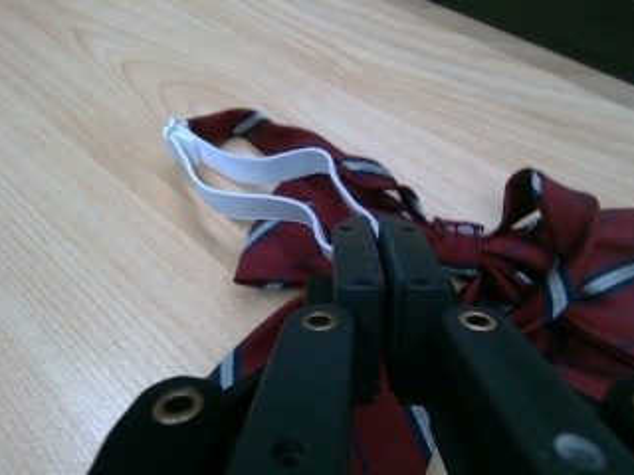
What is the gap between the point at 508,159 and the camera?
15.7cm

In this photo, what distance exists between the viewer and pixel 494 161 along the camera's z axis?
0.157 m

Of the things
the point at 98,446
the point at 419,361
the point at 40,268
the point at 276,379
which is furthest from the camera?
the point at 40,268

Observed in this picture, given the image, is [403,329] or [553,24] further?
[553,24]

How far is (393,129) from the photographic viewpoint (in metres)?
0.171

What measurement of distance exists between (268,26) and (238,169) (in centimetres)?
9.4

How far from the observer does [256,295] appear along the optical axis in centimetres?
13.6

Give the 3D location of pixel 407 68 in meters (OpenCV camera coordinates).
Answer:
(0.040, -0.075, 0.189)

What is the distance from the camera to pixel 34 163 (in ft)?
0.606

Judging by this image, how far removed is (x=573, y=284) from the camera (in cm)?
9.5

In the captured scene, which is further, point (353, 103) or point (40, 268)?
point (353, 103)

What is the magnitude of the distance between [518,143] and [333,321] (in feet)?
0.411

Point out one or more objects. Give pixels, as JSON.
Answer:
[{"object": "striped maroon bow tie", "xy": [575, 287]}]

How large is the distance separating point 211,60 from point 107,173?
74 mm

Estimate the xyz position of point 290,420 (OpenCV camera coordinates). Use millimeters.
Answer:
(-3, 22, 52)

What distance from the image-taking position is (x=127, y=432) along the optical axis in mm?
54

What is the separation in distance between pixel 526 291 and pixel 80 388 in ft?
0.427

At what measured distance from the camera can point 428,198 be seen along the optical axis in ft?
0.499
